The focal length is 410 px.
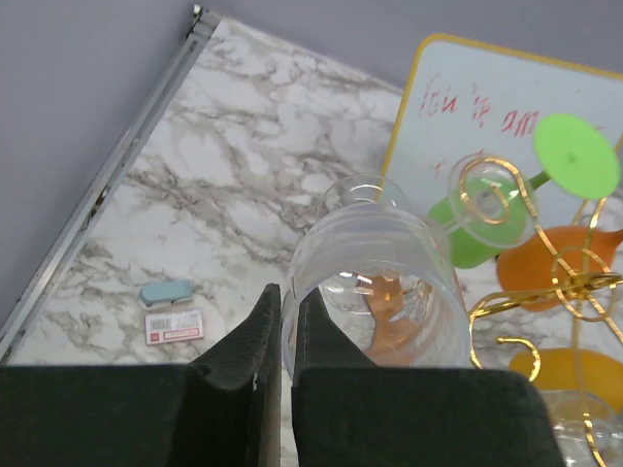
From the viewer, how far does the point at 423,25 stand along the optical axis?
2.119ft

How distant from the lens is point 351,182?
658 millimetres

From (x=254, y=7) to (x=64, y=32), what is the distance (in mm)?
377

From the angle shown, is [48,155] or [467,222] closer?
[467,222]

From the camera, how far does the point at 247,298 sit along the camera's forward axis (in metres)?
0.55

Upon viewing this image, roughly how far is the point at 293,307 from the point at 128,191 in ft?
1.69

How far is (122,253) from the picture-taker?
0.53 metres

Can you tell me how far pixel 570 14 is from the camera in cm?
56.6

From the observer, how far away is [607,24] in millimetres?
565

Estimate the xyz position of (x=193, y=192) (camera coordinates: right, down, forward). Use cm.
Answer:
(-17.1, -6.0, 58.9)

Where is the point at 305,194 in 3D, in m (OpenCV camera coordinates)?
(-0.009, -0.061, 0.634)

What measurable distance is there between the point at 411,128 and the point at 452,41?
0.364ft

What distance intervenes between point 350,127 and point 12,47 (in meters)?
0.48

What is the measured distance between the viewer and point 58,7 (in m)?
0.40

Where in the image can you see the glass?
(383, 284)

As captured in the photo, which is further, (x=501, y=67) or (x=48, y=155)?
(x=501, y=67)

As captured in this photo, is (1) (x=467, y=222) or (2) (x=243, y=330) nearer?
(2) (x=243, y=330)

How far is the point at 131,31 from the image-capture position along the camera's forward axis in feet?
1.80
